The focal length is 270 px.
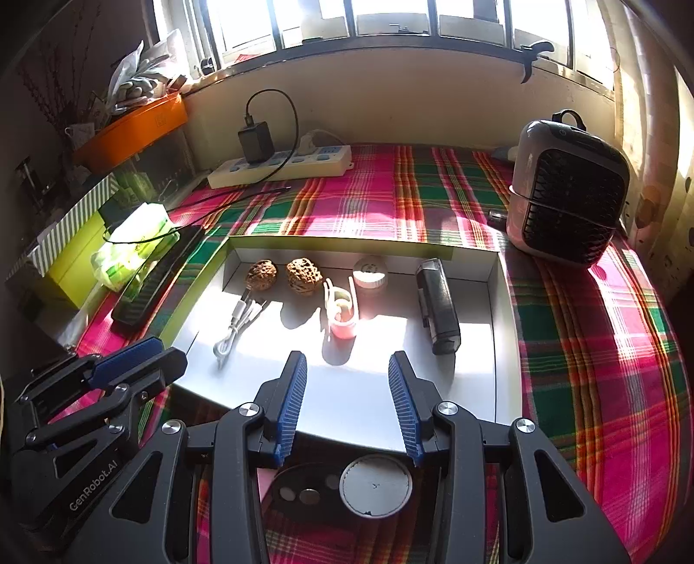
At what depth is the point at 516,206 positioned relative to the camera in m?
0.197

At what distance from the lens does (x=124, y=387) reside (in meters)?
0.088

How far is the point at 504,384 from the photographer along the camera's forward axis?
0.442ft

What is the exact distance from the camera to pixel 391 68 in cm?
33.3

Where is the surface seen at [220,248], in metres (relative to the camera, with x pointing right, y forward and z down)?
(-0.115, 0.228, -0.040)

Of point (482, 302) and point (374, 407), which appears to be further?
point (482, 302)

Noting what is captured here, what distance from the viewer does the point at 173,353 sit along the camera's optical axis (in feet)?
0.408

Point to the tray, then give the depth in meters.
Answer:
(477, 382), 0.152 meters

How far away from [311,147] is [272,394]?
0.403 meters

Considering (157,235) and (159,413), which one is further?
(157,235)

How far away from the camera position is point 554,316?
0.173 meters

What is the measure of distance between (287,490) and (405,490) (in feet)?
0.202

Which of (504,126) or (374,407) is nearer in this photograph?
(374,407)

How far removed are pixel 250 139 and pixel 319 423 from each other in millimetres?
413

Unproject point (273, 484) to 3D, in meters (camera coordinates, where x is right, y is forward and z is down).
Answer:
(-0.039, 0.112, 0.104)

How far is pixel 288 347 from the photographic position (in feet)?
0.623

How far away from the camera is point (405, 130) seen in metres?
0.418

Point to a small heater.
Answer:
(568, 195)

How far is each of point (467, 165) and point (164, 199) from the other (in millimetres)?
567
